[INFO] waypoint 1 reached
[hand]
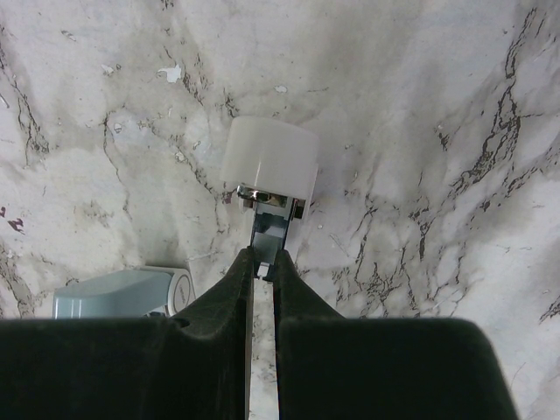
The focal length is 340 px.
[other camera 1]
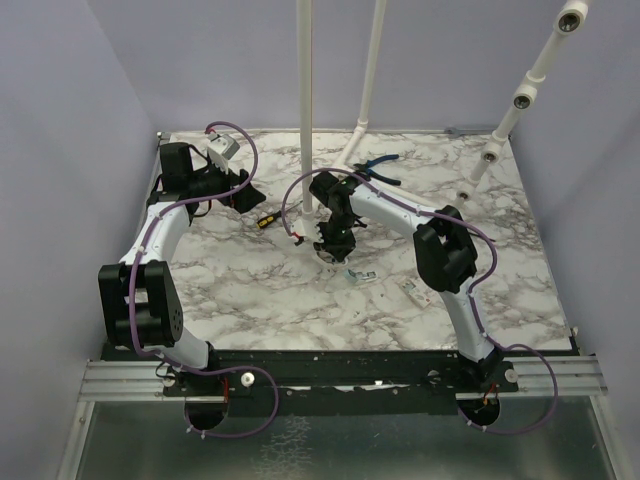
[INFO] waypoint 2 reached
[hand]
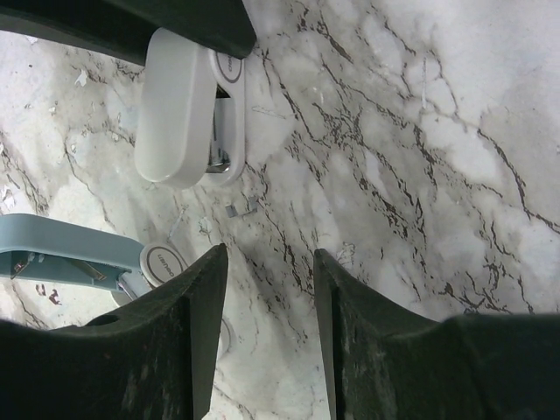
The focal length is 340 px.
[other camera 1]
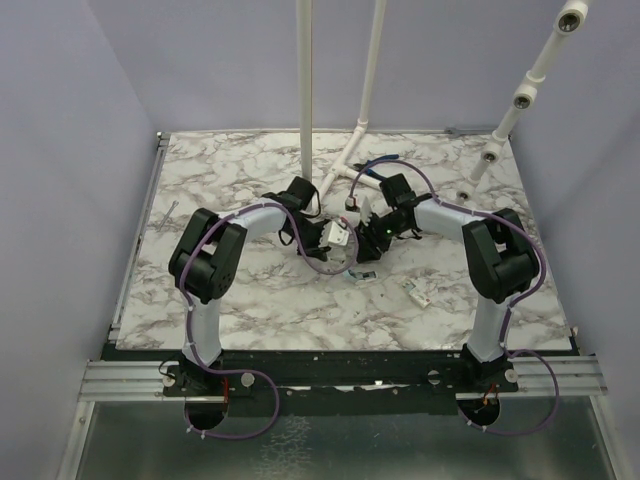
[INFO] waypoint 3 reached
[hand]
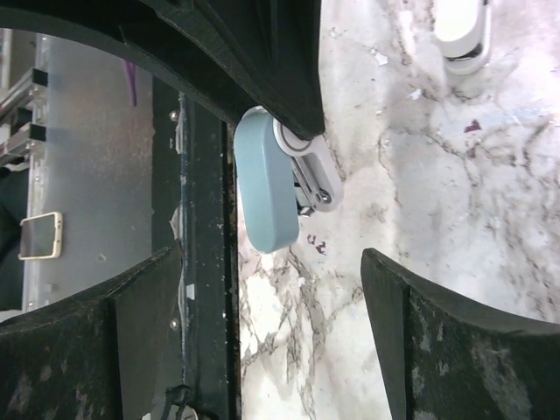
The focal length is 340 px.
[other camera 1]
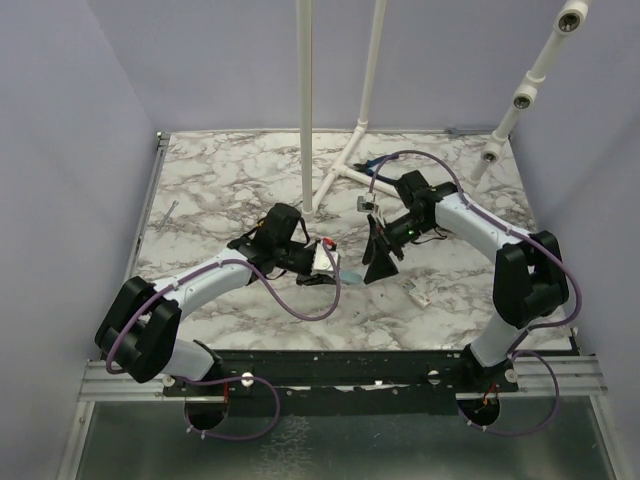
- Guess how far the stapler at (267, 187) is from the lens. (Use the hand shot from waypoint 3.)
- about 14.7 cm
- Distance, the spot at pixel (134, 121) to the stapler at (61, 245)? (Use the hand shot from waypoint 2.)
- about 7.3 cm
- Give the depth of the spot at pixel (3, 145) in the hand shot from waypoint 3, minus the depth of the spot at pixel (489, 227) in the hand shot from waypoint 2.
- 63.3 cm
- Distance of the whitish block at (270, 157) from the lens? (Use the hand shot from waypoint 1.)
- about 10.3 cm
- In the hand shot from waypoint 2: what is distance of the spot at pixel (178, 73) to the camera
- about 12.0 cm
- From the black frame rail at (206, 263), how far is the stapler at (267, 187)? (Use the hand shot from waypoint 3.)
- about 23.5 cm
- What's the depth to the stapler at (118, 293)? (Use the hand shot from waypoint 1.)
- about 12.8 cm
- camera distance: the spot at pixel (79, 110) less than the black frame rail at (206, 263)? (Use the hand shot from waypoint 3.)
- no
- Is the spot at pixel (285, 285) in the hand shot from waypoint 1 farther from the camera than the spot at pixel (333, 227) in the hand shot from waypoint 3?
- no
